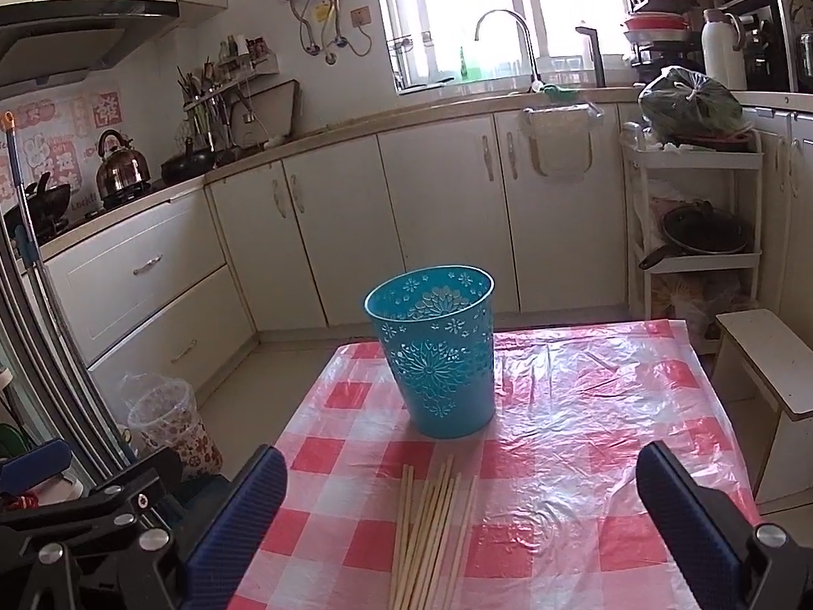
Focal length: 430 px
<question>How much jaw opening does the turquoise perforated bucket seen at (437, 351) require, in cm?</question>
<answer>11.1 centimeters.</answer>
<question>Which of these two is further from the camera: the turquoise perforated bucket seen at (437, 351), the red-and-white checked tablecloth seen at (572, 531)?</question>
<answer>The turquoise perforated bucket.</answer>
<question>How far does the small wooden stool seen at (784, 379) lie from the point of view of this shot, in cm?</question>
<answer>64.2 centimeters.</answer>
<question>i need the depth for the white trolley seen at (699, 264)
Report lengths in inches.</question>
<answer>39.0 inches.</answer>
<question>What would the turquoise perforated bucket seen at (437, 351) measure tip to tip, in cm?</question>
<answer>19.3 centimeters.</answer>
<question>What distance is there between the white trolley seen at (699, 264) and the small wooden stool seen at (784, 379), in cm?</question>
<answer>44.1 centimeters.</answer>
